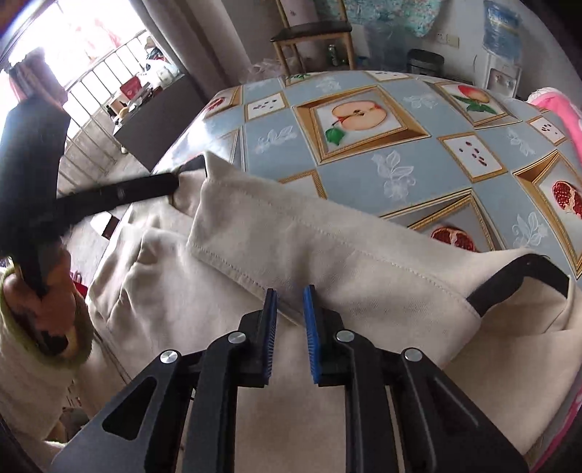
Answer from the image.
**Question:** Find the depth of the point at (200, 183).
**Answer:** 22.5 cm.

**Question:** Range to the point at (378, 123)?
**Answer:** 21.9 cm.

**Question:** Between the point at (220, 151) and the point at (198, 317), how far is it?
**Answer:** 21.4 cm.

**Question:** What depth would a depth sensor at the camera report for the point at (220, 151)?
**Answer:** 27.5 cm.

**Question:** How far away from the viewer does the point at (119, 266) sit?
**Answer:** 20.5 cm.

**Question:** Give me the depth of the point at (431, 94).
**Answer:** 22.1 cm.

